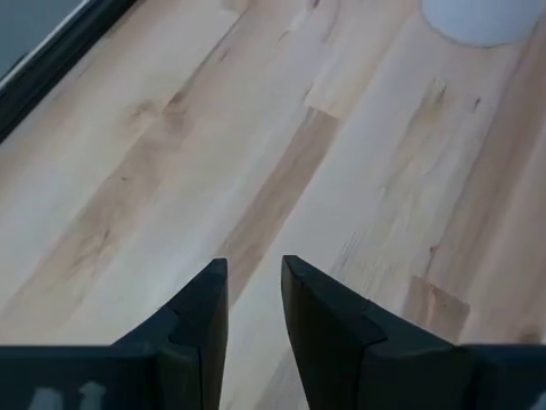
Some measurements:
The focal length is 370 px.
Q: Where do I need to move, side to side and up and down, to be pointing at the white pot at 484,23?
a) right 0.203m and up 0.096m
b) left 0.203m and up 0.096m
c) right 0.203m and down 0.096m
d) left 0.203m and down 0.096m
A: a)
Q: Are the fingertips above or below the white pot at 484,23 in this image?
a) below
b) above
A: a)
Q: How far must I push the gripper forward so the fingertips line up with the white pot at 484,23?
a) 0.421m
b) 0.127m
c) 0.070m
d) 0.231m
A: d)
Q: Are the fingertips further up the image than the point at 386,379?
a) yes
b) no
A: a)
